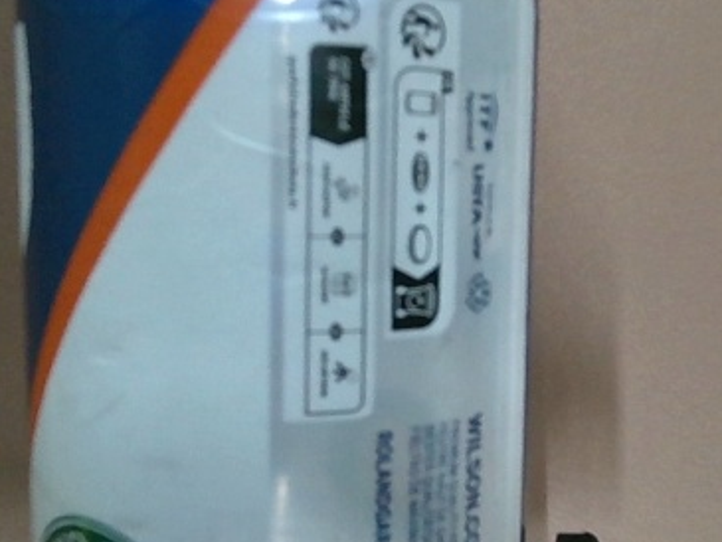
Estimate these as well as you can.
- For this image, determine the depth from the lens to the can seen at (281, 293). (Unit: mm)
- Its depth is about 85 millimetres.
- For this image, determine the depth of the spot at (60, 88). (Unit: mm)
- Its depth is about 88 millimetres.
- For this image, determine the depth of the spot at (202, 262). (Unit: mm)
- Its depth is about 85 millimetres.
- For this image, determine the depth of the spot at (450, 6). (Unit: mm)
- Its depth is about 89 millimetres.
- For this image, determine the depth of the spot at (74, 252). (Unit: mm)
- Its depth is about 89 millimetres.
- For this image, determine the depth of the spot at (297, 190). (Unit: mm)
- Its depth is about 85 millimetres.
